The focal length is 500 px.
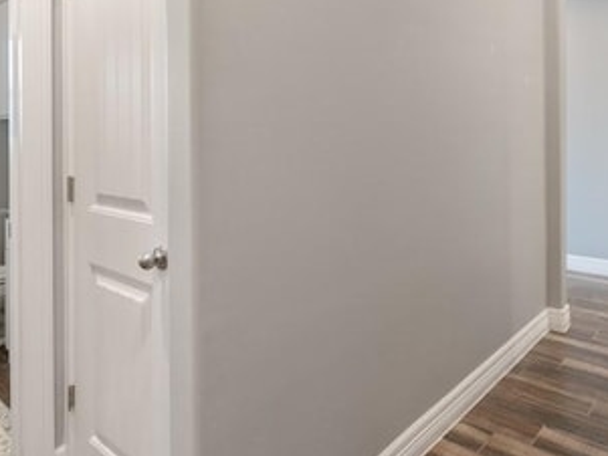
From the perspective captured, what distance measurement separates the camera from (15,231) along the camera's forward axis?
5.54ft

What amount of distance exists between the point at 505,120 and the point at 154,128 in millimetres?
1910

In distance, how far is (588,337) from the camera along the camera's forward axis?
10.5 ft

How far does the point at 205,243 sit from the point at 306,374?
0.55 m

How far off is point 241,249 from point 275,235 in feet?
0.40

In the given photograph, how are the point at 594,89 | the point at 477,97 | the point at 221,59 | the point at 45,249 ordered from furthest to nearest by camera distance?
the point at 594,89 > the point at 477,97 > the point at 45,249 > the point at 221,59

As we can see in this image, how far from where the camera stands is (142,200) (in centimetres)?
149

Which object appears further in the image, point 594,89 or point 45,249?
point 594,89

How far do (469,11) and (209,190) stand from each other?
1.61 m

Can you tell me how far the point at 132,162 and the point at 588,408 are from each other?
7.34ft

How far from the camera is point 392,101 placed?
1707mm

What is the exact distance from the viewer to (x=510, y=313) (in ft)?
9.07

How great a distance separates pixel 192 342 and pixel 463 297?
145 centimetres

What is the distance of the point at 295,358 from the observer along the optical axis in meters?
1.46

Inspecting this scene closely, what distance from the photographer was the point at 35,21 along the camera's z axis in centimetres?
158

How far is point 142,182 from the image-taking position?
58.3 inches

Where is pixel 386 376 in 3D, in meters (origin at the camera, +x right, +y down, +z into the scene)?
(0.28, 0.49, 1.85)

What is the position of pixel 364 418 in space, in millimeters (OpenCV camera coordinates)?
(189, 599, 1763)

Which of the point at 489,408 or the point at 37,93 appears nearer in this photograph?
the point at 37,93

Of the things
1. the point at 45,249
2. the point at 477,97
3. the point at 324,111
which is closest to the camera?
the point at 324,111

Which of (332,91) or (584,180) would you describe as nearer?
(332,91)

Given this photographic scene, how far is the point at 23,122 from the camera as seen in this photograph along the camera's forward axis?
1.62 meters

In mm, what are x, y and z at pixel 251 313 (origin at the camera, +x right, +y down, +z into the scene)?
(-138, 205, 1314)
